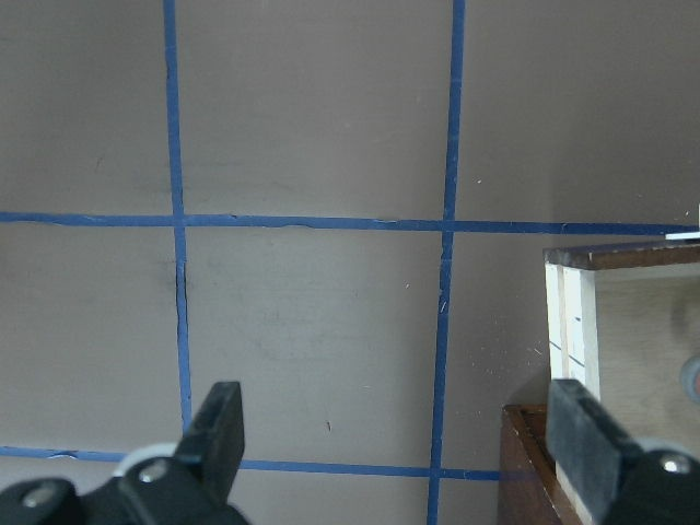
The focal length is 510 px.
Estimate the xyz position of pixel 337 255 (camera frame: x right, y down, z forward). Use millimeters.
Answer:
(-19, -5, 455)

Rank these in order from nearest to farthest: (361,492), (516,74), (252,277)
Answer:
(516,74), (252,277), (361,492)

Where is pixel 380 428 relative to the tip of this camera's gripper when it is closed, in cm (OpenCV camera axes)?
(0.9, 11.9, 32.2)

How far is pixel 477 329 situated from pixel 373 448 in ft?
0.496

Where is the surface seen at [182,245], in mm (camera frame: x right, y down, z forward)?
(-159, -14, 460)

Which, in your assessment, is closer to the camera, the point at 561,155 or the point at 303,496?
the point at 561,155

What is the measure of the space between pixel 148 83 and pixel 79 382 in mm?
287

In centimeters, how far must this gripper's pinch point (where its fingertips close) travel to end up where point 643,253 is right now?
17.6

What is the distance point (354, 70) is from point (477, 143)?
4.71 inches

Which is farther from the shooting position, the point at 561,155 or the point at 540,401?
the point at 540,401

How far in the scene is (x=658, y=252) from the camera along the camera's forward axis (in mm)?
263

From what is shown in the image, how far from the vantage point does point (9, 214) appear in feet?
1.519

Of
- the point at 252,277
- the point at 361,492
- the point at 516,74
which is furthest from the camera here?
the point at 361,492

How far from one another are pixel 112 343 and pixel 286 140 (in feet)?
0.826

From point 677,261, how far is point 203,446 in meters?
0.251

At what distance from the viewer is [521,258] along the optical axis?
0.447 metres

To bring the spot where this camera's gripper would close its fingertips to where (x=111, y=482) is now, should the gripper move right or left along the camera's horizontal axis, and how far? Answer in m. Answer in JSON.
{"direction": "left", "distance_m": 0.062}

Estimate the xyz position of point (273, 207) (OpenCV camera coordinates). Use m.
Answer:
(-0.074, -0.047, 0.450)

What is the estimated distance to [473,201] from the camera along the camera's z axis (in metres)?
0.441

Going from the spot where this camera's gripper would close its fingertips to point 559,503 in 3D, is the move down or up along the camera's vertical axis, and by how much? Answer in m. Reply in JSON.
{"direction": "down", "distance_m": 0.122}

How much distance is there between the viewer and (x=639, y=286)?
13.11 inches

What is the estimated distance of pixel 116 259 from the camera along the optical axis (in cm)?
46.5

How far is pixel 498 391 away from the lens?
470 millimetres

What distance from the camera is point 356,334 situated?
46.7cm

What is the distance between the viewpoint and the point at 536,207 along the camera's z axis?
43.9 centimetres

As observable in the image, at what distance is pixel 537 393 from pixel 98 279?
1.364 feet

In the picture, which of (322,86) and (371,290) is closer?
(322,86)
